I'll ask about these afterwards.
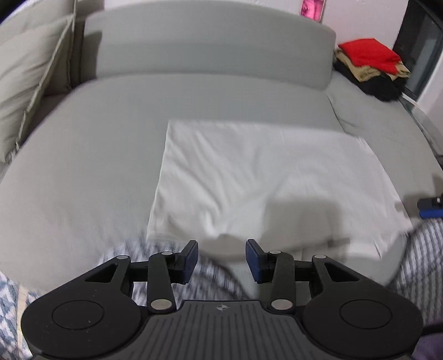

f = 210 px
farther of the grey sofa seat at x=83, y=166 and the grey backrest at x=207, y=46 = grey backrest
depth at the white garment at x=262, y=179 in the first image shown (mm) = 321
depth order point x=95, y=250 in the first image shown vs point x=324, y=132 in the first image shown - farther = point x=324, y=132 in the first image shown
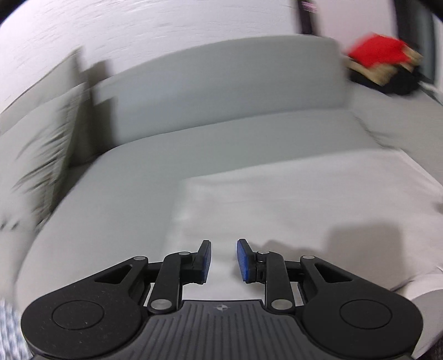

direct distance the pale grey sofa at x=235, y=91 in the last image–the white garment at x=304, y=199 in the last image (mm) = 424
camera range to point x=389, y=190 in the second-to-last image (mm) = 334
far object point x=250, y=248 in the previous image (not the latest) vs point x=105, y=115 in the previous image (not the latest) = point x=105, y=115 in the previous image (not the latest)
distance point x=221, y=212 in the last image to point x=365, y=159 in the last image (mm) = 301
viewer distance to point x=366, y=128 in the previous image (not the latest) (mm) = 428
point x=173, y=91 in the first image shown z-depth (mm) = 483
